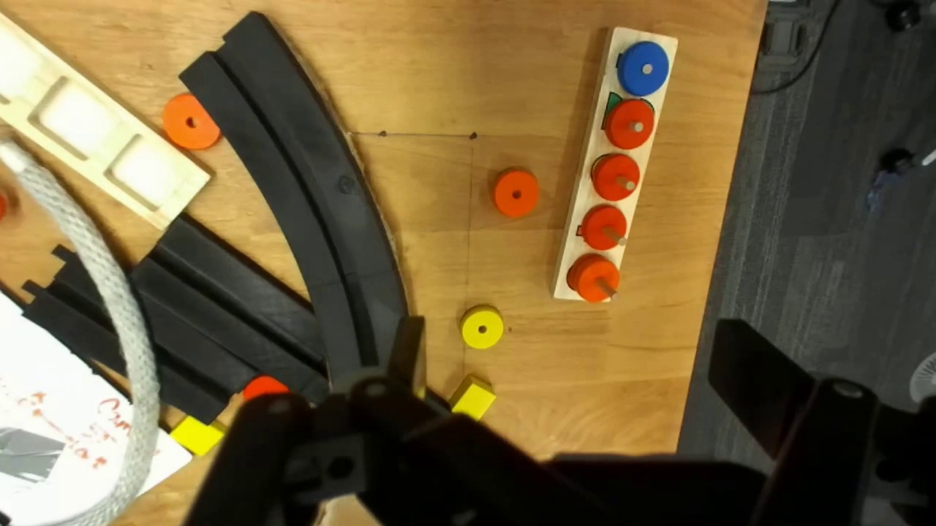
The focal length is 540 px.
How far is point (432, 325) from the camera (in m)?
0.46
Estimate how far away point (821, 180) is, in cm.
135.6
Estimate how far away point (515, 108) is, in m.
0.41
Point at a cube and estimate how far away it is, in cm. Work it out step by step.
Position in the image: (474, 397)
Edge pixels: (458, 389), (487, 410)
Apparent span = √((487 − 458)² + (410 − 389)²) = 36 px
Actual span ≈ 3.3 cm
Depth = focal length × actual span ÷ apparent span = 540 × 3.3 ÷ 36 = 49.5 cm
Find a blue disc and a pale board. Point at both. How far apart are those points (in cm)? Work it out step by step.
Blue disc: at (636, 72), depth ≈ 39.2 cm
Pale board: at (596, 148), depth ≈ 41.9 cm
Offset across the image ≈ 5.5 cm
Depth offset = 41.9 − 39.2 = 2.7 cm
Distance = √(offset across the image² + depth offset²) = √(5.5² + 2.7²) = 6.1 cm
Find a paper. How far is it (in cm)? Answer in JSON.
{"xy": [74, 438], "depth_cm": 42.3}
